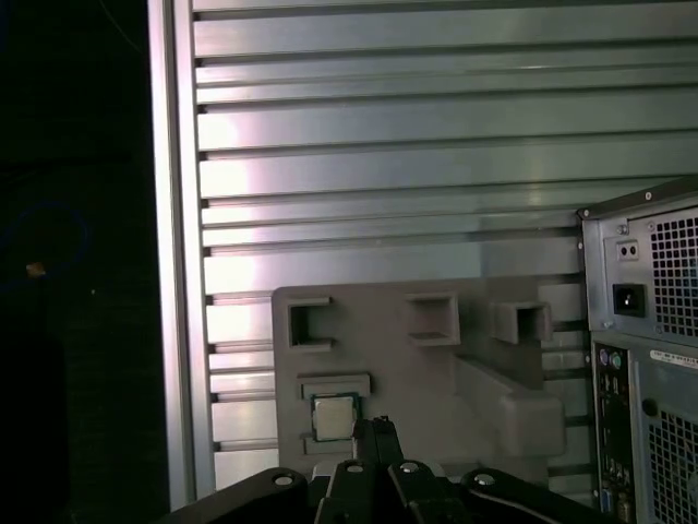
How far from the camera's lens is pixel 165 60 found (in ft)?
1.173

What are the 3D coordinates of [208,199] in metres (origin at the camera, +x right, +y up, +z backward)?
(-0.116, 0.056, -0.357)

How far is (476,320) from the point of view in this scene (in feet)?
1.153

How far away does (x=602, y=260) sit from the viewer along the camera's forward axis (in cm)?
34.8

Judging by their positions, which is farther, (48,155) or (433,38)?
(48,155)

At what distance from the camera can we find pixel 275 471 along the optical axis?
0.108 m

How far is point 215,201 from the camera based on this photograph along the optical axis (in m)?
0.357

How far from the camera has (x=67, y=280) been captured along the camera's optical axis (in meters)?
1.188

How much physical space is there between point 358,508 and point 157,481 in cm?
132.1

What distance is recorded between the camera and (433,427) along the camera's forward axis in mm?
347

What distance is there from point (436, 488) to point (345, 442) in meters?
0.251

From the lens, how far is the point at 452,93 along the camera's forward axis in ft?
1.191

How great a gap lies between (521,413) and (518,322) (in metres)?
0.145

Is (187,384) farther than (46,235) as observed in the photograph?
No

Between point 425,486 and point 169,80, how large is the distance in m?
0.372

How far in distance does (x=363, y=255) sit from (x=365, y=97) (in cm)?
13.3

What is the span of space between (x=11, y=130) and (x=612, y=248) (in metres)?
1.482

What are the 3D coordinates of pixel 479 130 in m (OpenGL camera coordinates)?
(0.110, 0.115, -0.363)

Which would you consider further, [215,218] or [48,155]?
[48,155]

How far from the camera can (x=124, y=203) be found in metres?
1.196

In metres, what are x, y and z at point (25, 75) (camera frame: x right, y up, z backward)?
(-0.911, 0.538, -1.201)
